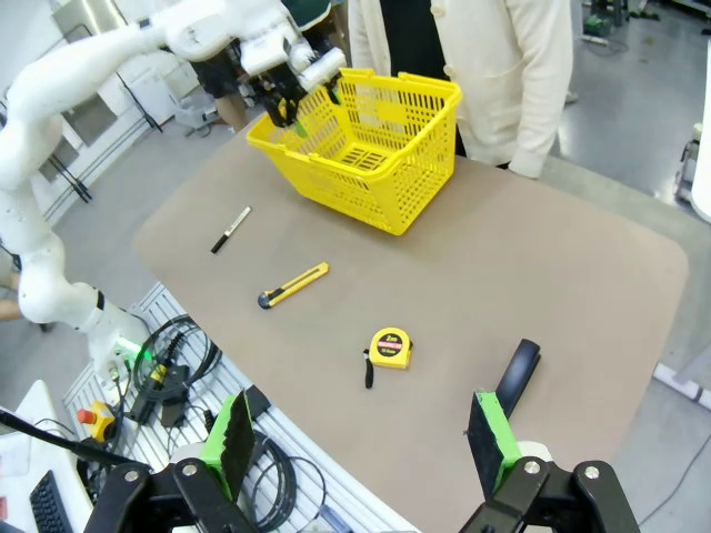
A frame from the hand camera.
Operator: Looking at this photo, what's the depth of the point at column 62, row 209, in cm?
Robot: 339.1 cm
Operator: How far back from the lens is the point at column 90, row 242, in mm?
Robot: 2891 mm
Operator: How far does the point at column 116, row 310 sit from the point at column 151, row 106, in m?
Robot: 3.632 m
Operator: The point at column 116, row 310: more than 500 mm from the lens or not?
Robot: Yes
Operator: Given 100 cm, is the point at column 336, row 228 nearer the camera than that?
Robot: Yes
